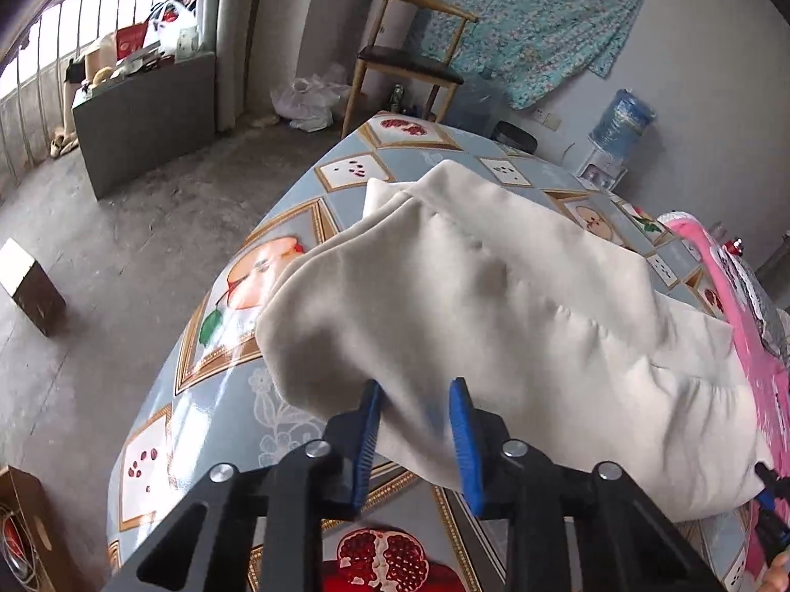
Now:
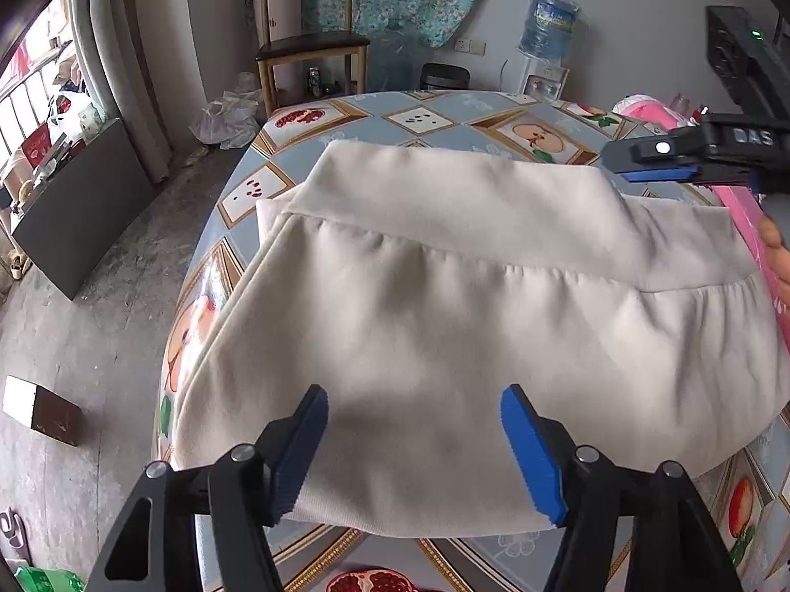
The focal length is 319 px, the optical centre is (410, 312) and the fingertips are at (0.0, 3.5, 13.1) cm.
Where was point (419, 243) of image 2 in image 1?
[504, 262]
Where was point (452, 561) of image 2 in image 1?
[465, 538]
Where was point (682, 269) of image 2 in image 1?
[684, 358]
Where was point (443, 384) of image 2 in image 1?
[501, 370]
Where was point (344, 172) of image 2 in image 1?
[454, 186]
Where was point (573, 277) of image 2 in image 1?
[605, 332]
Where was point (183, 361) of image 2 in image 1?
[251, 284]
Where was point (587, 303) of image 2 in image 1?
[611, 355]
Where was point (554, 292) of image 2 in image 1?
[589, 338]
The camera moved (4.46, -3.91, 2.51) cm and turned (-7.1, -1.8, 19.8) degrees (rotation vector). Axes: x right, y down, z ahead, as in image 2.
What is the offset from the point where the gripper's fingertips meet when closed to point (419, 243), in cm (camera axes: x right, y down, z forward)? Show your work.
Same point in image 1: (504, 262)
Lens distortion: small
With the camera's turn undone = (504, 262) rotated by (7.1, 1.8, -19.8) degrees = (488, 188)
Parallax in x = 488 - 419 = 69 px
Pixels from centre = 488 - 410 = 78 px
Depth = (focal length * move right - pixels from centre * move ahead) / parallax = (319 * 4.46 - 78 * 2.51) / 69 = (1422.74 - 195.78) / 69 = 1226.96 / 69 = 17.8 cm
Right of the camera = (x - centre x) * depth / focal length = (419 - 410) * 17.8 / 319 = 0.5 cm
Down from the camera = (y - centre y) * depth / focal length = (243 - 312) * 17.8 / 319 = -3.9 cm
From the fingertips = (right, down, depth) - fingertips = (0.5, -3.9, 17.8) - (0.0, 3.5, 13.1) = (0.5, -7.4, 4.7) cm
Would closing now pinch that exact spot? no
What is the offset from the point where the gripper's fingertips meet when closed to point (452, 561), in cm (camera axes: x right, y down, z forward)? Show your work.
Same point in image 1: (465, 538)
Lens distortion: too large to triangulate
Depth by eye ≈ 11.9 cm
Right of the camera ≈ 2.0 cm
Down from the camera ≈ 12.1 cm
From the fingertips = (right, down, depth) - fingertips = (2.0, 12.1, 11.9) - (0.0, 3.5, 13.1) = (2.0, 8.6, -1.2) cm
Would closing now pinch that exact spot? no
